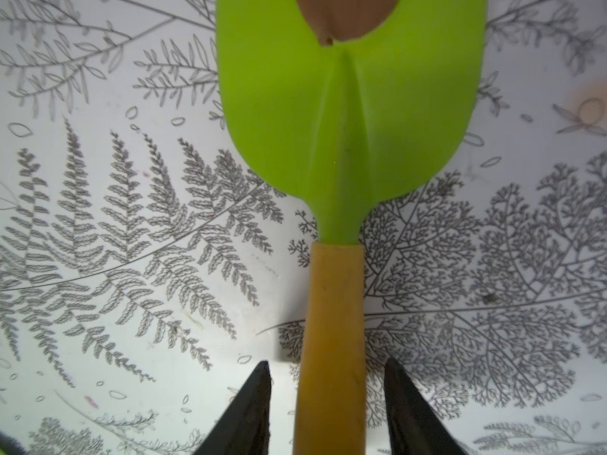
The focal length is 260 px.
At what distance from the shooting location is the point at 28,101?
0.326 ft

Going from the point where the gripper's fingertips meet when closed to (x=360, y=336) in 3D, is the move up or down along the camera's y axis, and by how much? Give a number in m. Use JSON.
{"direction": "up", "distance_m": 0.022}

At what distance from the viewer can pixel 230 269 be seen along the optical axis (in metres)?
0.099

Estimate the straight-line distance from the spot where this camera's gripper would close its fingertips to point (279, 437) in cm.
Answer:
4.3

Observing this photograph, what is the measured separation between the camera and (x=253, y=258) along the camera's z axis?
96 millimetres

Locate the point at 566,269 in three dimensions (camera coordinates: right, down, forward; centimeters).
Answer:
(8.5, 1.3, 7.5)

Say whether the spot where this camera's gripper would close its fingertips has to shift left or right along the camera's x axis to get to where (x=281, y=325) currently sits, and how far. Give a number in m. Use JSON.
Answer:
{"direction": "left", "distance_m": 0.017}

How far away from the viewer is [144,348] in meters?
0.115

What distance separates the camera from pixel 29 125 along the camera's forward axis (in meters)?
0.101

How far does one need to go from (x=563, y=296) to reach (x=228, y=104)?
121 mm

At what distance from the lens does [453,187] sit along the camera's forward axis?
3.02 inches

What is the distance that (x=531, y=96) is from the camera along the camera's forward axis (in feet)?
0.221

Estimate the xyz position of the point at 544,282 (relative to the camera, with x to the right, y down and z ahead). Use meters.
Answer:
(0.079, 0.017, 0.077)

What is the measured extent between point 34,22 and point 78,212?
59mm

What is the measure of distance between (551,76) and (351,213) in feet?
0.215

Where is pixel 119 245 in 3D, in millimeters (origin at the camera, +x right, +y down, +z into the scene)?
(-71, 7, 106)

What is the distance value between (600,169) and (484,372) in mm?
72

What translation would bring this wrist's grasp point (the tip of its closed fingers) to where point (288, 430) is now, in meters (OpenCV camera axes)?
(-0.015, 0.031, 0.016)

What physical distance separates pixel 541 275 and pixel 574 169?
32mm

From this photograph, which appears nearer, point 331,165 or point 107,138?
point 331,165

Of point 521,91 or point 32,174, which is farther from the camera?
point 32,174

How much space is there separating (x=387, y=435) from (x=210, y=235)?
103mm

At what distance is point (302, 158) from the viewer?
0.252 ft

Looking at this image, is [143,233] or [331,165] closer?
[331,165]

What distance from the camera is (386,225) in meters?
0.083
